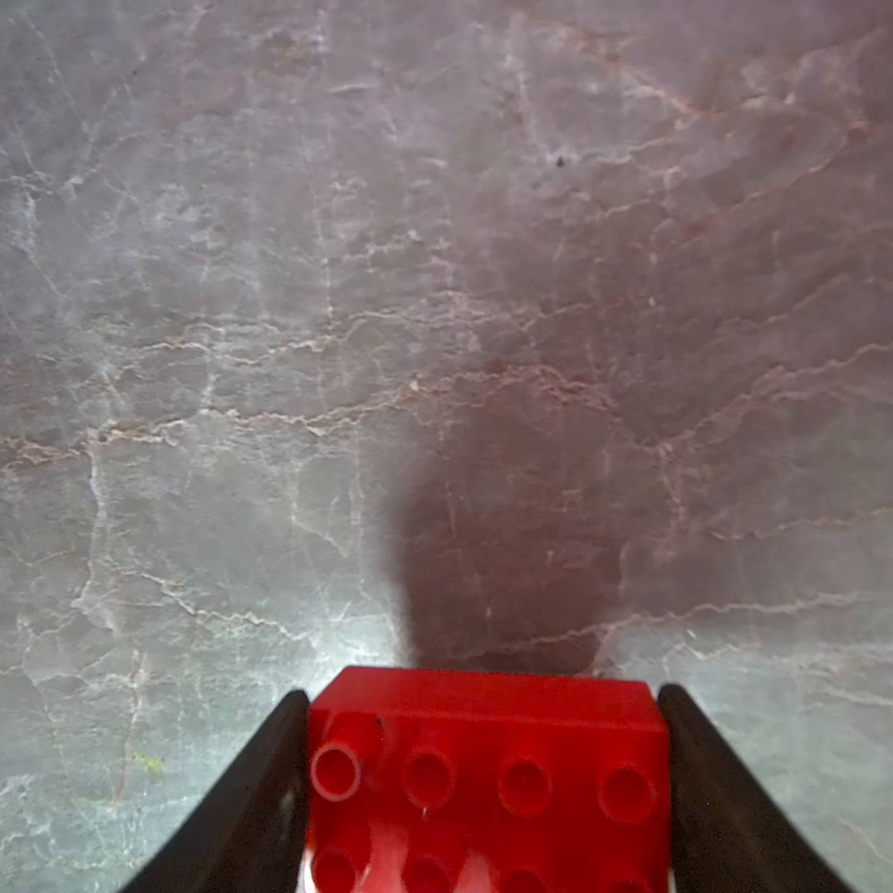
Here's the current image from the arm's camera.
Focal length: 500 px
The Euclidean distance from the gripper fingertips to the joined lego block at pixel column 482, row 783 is 1.3 cm.
